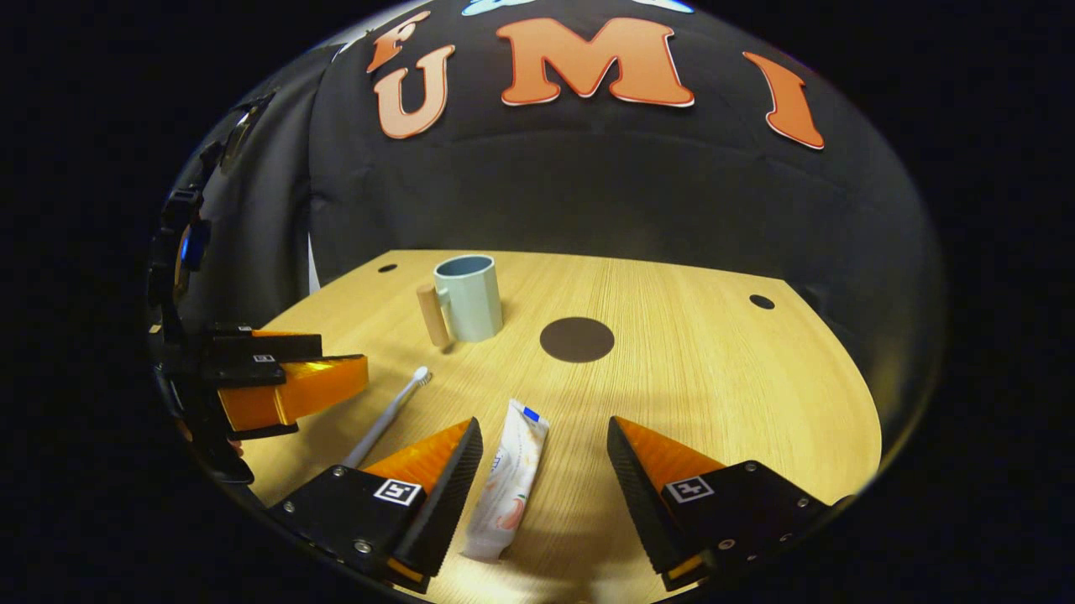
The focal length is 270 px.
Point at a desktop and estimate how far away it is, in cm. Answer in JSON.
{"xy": [714, 394], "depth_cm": 22.1}
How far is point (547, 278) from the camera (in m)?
0.482
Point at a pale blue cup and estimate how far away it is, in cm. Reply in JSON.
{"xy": [469, 297], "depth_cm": 30.2}
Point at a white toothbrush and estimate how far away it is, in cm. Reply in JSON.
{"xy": [386, 415], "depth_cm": 21.9}
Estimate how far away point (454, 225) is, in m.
0.621
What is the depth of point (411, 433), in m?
0.210
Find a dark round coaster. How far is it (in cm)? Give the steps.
Pixel: (576, 339)
Opposite edges: (540, 340), (614, 340)
Apparent size = 614 − 540 = 74 px
Actual size ≈ 9.1 cm
Distance from the camera = focal length × actual size / apparent size = 270 × 9.1 / 74 = 33.2 cm
